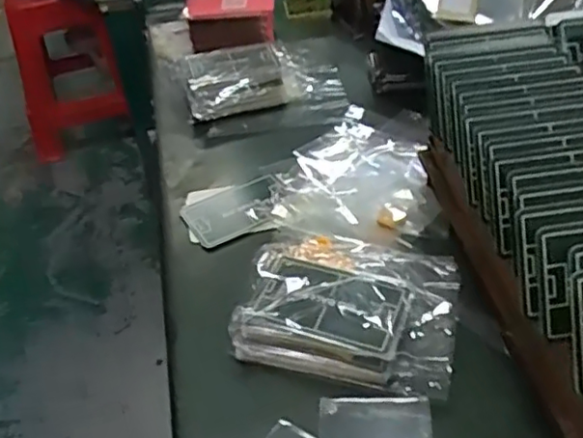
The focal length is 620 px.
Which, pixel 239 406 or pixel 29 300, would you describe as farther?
pixel 29 300

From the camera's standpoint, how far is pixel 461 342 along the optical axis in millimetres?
368

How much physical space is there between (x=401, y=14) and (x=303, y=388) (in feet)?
1.390

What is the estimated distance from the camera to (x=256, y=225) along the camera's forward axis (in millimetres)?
463

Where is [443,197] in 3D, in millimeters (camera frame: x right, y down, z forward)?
(108, -15, 448)

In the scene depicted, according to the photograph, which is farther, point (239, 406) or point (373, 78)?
point (373, 78)

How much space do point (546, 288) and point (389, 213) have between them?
7.14 inches

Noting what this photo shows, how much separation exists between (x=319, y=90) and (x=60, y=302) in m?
1.096

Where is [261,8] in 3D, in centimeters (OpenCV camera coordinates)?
(-3.3, -22.6, 66.9)

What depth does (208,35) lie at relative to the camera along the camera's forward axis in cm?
66.6

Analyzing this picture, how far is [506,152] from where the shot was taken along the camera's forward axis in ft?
1.079

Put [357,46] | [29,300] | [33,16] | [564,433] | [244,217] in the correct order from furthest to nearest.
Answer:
[33,16]
[29,300]
[357,46]
[244,217]
[564,433]

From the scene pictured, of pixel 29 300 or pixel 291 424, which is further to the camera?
pixel 29 300

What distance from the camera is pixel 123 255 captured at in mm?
1602

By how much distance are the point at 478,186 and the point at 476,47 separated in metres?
0.114

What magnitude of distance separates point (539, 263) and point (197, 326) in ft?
0.713

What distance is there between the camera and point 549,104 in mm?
362

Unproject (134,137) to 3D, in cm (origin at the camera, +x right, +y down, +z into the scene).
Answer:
(-50.3, -26.2, 198.2)

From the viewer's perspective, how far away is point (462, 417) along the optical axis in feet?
1.072

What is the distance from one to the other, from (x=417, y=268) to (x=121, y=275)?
4.164 ft

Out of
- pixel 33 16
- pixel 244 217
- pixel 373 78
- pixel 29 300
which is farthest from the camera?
pixel 33 16

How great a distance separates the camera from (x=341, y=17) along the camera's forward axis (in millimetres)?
726

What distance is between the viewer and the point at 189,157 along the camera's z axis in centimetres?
53.2
